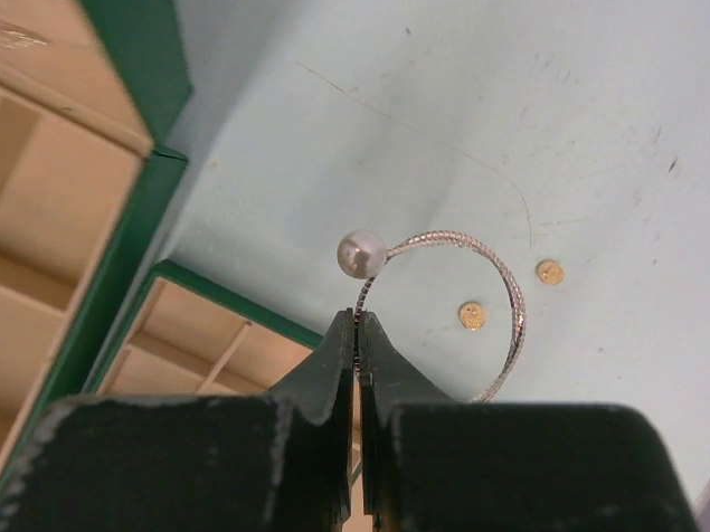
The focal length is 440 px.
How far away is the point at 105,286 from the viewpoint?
0.19 metres

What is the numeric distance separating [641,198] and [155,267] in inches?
11.14

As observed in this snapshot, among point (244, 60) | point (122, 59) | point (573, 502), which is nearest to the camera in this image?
point (573, 502)

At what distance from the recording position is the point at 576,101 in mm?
250

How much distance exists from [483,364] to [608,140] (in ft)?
0.51

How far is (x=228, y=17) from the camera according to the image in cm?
21.6

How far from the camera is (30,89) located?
0.16 m

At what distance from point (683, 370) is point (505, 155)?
200mm

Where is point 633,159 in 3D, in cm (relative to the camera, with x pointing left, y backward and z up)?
(-16.9, -26.1, 6.5)

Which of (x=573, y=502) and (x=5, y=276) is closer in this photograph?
(x=573, y=502)

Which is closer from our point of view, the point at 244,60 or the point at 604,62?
the point at 244,60

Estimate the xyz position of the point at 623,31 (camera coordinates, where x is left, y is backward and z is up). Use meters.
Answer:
(-0.154, -0.246, 0.134)

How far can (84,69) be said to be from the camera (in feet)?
0.53

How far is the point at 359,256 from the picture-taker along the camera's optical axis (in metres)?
0.13

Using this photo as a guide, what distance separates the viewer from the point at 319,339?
0.24m

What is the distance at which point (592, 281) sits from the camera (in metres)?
0.27

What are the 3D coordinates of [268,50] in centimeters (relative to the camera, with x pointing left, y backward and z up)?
(4.4, -22.1, 10.9)

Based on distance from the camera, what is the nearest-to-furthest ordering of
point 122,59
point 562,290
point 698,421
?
point 122,59, point 562,290, point 698,421

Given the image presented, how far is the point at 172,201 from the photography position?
0.746 ft

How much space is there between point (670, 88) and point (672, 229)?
8.6 cm

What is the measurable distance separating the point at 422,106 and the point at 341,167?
5.5 centimetres

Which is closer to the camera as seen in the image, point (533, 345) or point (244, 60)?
point (244, 60)

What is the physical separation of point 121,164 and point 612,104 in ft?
0.89
